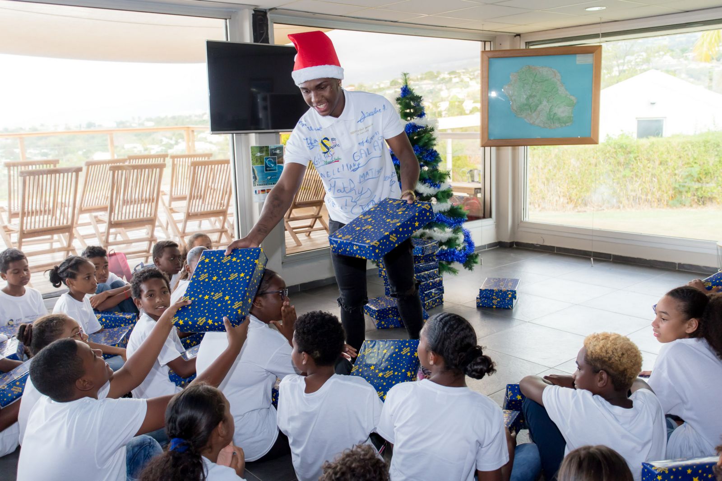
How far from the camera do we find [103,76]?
5168mm

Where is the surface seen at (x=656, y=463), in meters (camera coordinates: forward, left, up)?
(1.74, -0.84, -0.64)

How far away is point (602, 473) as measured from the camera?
152 cm

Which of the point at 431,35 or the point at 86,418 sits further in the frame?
the point at 431,35

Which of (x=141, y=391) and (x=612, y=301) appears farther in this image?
(x=612, y=301)

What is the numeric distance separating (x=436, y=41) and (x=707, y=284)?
4.65 metres

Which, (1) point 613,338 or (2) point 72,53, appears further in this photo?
(2) point 72,53

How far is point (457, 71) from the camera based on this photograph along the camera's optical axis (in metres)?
7.20

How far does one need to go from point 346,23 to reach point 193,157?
1979 mm

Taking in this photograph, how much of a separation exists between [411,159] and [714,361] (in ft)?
5.14

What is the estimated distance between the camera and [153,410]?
197 centimetres

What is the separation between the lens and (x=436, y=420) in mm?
1915

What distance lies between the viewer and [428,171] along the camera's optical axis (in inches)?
219

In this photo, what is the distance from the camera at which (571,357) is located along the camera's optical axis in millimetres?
3965

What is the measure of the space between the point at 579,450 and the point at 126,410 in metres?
1.34

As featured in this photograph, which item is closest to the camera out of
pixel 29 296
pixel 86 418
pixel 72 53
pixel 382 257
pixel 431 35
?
pixel 86 418

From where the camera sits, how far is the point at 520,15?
235 inches

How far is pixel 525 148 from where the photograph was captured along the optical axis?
297 inches

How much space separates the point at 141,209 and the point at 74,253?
2.27ft

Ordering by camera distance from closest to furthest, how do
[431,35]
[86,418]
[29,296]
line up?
[86,418], [29,296], [431,35]

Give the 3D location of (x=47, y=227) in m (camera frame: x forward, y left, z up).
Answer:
(5.10, 2.63, 0.11)

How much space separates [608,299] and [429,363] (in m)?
3.75

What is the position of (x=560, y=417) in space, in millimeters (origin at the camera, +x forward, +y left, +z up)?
(2066, -677, -601)
